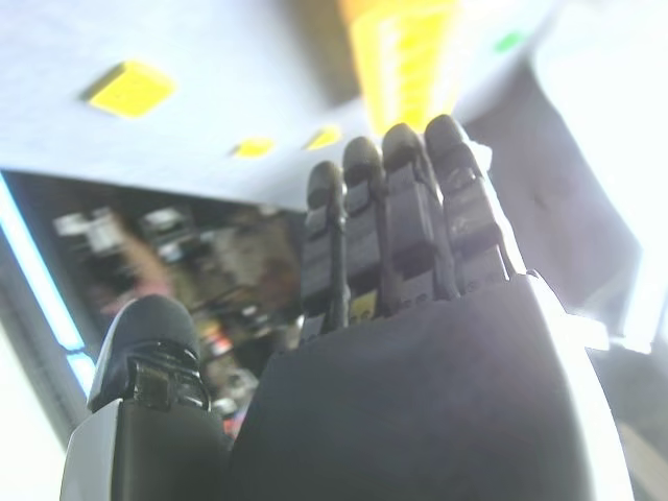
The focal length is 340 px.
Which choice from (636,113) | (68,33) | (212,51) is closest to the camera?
(68,33)

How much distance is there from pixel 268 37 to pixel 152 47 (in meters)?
0.081

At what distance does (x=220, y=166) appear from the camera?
378 millimetres

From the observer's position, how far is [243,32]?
237mm

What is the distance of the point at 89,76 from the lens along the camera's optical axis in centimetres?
20.7

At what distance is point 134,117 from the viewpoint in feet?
0.807

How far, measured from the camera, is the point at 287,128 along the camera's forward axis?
38.2 centimetres

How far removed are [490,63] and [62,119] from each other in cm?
51.1

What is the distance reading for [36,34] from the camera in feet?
0.555

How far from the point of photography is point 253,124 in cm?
34.0

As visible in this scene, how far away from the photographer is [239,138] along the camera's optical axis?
0.350 meters

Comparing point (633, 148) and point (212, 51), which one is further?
point (633, 148)

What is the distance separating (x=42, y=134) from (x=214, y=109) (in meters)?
0.121

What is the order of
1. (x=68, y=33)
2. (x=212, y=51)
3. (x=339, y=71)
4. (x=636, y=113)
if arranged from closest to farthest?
1. (x=68, y=33)
2. (x=212, y=51)
3. (x=339, y=71)
4. (x=636, y=113)

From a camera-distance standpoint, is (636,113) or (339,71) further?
(636,113)

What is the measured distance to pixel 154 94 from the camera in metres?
0.237

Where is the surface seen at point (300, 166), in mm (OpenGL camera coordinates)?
(-82, 143, -492)

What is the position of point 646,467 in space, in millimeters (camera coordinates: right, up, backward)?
(1163, -807, -1345)

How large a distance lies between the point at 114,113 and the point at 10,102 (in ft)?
0.187

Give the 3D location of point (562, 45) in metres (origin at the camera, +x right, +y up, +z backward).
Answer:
(0.297, 0.322, -0.492)

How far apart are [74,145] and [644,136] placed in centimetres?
65.2

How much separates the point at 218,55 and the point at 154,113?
0.067 meters
